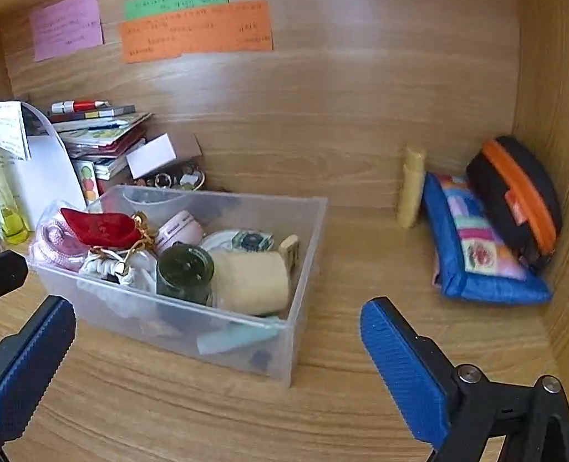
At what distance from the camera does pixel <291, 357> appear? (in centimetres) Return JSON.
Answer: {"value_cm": 22.8}
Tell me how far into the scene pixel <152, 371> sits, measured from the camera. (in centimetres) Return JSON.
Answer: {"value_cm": 25.5}
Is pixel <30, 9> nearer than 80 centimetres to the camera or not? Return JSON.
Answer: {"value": true}
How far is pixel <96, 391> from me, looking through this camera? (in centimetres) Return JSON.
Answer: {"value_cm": 23.1}
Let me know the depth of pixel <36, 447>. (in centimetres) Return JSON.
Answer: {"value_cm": 17.4}
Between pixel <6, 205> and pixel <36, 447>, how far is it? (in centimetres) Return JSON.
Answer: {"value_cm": 36.0}
